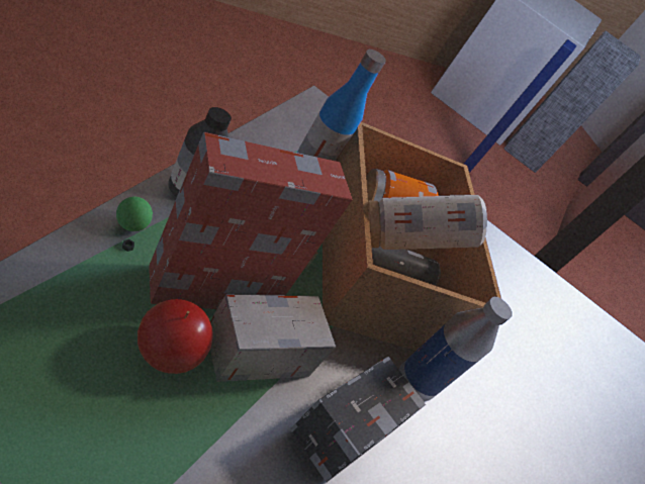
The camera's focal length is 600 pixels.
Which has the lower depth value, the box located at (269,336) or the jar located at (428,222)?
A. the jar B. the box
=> B. the box
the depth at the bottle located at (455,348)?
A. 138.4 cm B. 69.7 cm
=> B. 69.7 cm
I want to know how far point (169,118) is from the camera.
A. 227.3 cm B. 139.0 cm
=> A. 227.3 cm
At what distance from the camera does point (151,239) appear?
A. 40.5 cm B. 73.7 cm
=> B. 73.7 cm
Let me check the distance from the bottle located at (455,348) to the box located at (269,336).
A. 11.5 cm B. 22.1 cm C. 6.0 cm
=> B. 22.1 cm
